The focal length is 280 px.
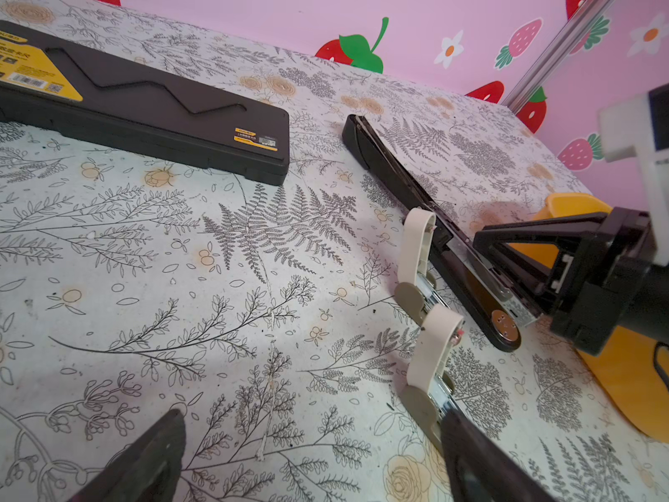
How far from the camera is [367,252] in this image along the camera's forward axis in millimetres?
266

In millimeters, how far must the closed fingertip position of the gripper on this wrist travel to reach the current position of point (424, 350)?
98

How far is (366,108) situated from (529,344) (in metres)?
0.357

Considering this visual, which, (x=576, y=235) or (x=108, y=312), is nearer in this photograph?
(x=108, y=312)

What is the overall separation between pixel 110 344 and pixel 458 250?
0.277 metres

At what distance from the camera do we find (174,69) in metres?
0.312

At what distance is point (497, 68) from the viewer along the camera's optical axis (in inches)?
27.05

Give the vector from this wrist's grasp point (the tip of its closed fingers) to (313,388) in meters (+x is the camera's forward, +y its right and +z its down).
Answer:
(0.087, -0.007, 0.029)

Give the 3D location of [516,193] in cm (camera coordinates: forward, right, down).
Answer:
(46.7, 28.5, -8.3)

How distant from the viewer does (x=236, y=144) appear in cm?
24.2

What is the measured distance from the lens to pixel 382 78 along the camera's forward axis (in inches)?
21.01

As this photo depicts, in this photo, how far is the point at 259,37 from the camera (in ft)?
1.499

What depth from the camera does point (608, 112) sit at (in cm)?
17.9

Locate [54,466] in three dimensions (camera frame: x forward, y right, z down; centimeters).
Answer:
(11.4, -12.8, 9.1)

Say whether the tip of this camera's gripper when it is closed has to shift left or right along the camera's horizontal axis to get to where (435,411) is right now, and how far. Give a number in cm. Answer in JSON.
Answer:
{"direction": "right", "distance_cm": 7.1}

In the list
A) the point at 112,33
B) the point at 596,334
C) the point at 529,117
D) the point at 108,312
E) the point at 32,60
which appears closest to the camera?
the point at 108,312

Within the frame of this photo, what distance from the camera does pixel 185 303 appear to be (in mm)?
177

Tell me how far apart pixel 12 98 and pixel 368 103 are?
1.304 feet

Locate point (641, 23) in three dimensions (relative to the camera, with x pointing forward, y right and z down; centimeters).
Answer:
(59.4, 57.7, -40.2)

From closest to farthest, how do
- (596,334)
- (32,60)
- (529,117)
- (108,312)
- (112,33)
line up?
(108,312), (596,334), (32,60), (112,33), (529,117)

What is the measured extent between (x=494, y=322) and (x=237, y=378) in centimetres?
22.3

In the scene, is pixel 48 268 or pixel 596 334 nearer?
pixel 48 268

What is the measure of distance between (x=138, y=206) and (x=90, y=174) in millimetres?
44

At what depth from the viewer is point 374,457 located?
0.170 m

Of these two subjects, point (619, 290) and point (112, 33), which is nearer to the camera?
point (619, 290)

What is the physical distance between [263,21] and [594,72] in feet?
2.272

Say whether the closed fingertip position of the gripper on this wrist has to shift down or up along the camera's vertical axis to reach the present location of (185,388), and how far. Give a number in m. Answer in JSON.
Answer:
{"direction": "down", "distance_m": 0.018}
